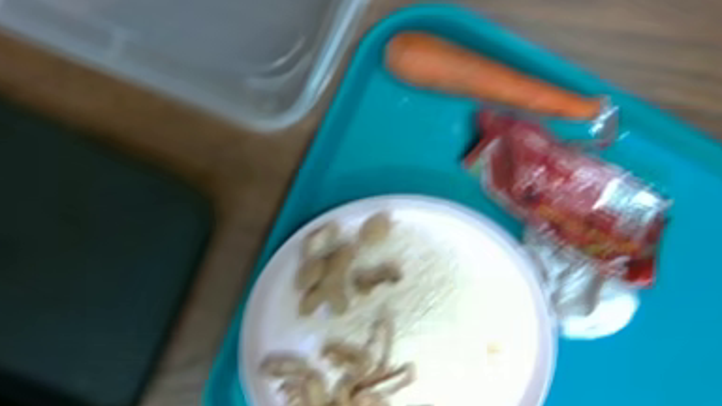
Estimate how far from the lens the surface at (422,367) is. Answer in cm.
approx. 37.1 centimetres
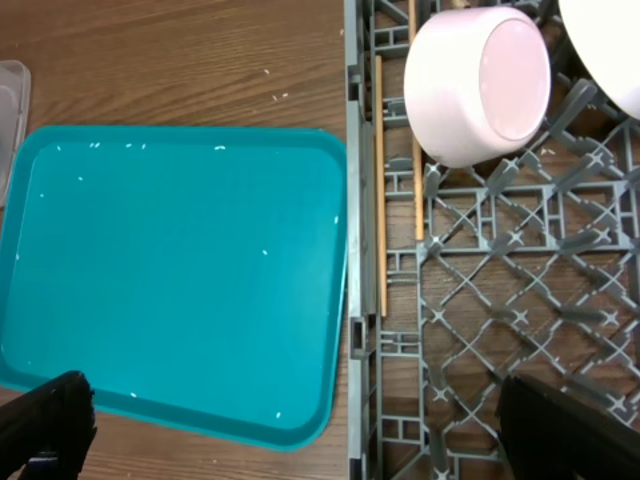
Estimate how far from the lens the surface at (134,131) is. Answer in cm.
approx. 47.2 centimetres
